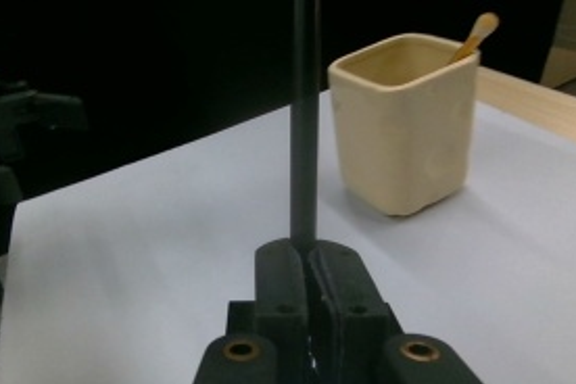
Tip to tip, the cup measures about 138 mm.
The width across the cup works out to 98 mm.
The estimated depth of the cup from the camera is 285 mm.
